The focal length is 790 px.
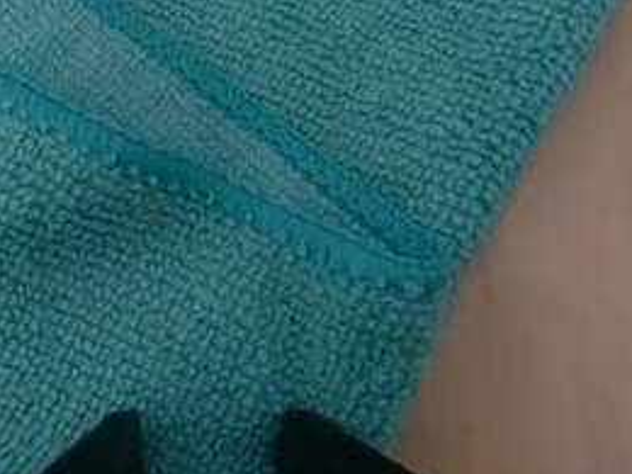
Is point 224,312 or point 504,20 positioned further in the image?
point 504,20

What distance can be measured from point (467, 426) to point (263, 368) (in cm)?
3.0

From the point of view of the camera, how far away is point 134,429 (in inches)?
3.70

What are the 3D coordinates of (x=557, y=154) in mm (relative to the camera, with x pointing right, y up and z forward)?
(35, 12, 128)

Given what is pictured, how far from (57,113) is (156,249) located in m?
0.027

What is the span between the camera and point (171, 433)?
107 mm

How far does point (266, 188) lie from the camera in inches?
4.79

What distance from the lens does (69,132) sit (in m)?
0.119

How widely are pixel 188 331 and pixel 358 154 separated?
0.038 metres

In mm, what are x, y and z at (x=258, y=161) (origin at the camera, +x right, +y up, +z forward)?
(-9, 11, 123)

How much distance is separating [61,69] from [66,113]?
12 mm

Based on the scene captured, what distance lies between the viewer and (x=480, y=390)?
0.116 metres

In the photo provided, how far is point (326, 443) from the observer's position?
0.093m

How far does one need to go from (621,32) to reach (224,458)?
0.088 metres

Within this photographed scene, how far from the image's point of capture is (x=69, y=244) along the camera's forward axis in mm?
116

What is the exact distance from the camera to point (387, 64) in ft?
0.430

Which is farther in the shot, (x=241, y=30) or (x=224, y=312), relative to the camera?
(x=241, y=30)

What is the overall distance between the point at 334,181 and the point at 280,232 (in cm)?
1.1

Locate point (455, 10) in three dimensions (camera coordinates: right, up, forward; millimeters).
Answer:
(21, 35, 134)

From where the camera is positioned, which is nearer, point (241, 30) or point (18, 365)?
point (18, 365)

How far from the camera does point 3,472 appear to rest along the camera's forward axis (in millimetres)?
104
